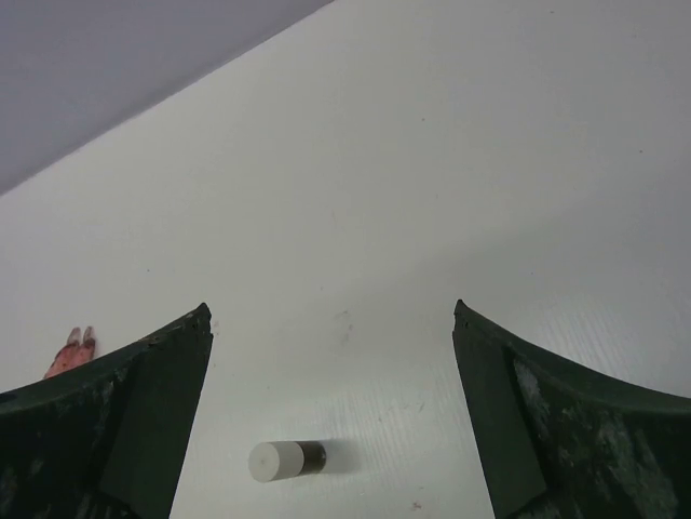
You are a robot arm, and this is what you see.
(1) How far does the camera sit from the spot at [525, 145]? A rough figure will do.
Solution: 13 in
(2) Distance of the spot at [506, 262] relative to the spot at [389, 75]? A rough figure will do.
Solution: 9 in
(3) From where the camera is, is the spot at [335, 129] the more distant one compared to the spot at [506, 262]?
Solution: Yep
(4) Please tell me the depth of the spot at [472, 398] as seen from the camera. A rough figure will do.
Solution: 5 in
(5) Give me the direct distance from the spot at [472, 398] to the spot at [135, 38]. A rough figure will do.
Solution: 23 in
